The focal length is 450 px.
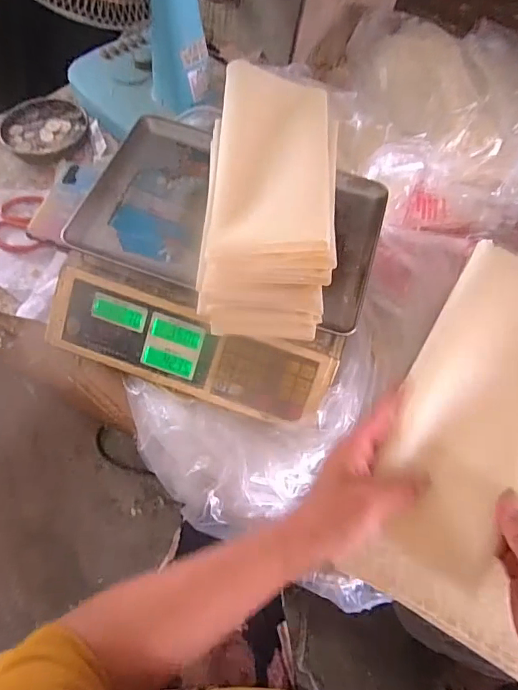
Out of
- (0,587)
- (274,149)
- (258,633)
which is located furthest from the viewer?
(0,587)

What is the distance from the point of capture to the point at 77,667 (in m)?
0.296

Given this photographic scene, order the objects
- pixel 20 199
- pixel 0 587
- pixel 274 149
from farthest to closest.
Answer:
pixel 0 587, pixel 20 199, pixel 274 149

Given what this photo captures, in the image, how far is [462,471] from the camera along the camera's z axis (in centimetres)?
36.8

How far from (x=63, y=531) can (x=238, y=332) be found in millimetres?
657

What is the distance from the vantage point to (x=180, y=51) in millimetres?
637

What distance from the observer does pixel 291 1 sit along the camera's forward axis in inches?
27.97

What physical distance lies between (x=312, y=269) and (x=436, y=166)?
1.359 ft

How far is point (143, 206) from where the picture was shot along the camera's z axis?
538mm

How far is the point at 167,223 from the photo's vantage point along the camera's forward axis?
1.744 feet

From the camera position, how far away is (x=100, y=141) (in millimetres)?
700

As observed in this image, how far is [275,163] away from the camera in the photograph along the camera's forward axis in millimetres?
419

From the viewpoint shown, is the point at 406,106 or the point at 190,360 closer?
the point at 190,360

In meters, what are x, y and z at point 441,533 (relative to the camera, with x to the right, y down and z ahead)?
(0.145, 0.150, 0.361)

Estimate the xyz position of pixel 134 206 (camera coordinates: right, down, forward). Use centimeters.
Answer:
(-14.7, -16.4, 53.5)

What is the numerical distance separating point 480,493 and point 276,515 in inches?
8.87

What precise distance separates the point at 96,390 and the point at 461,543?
0.419m

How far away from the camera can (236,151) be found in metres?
0.429

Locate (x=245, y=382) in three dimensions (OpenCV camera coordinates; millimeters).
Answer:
(-15, 42, 516)

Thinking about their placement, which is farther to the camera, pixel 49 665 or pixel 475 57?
pixel 475 57

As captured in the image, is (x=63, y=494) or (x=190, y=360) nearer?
(x=190, y=360)

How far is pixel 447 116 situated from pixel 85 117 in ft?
1.852

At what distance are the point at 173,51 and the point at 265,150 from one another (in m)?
0.338
